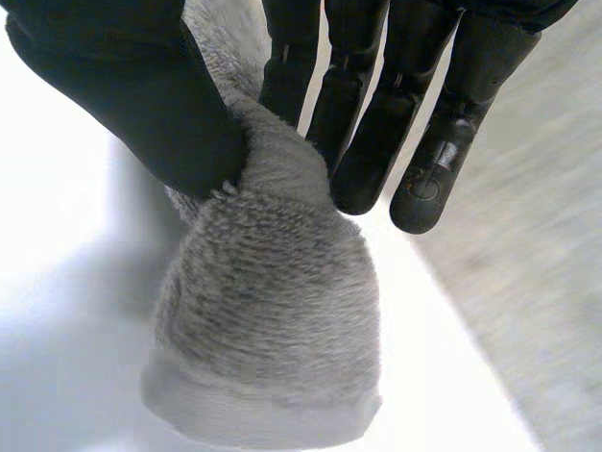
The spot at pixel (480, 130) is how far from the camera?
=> 55.5 cm
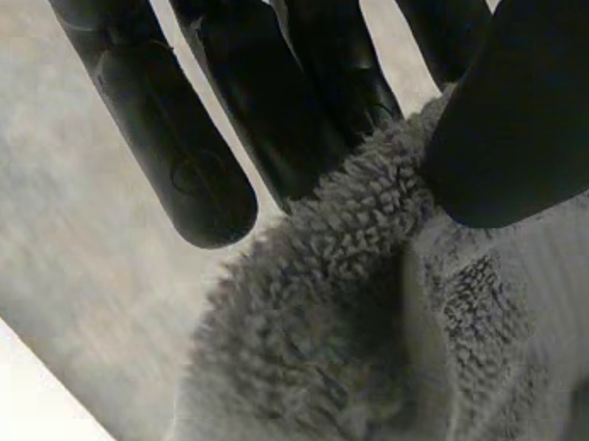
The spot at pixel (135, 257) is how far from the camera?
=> 69.1 cm
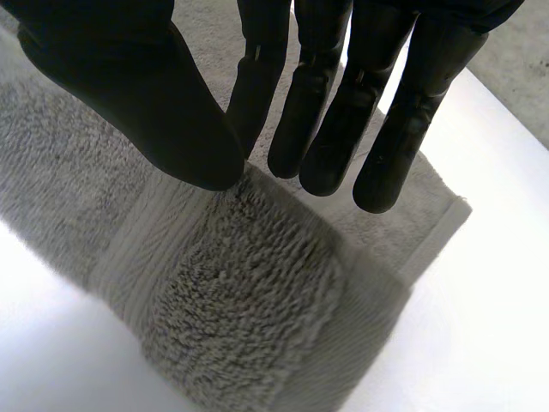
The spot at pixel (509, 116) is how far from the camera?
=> 53.8 cm
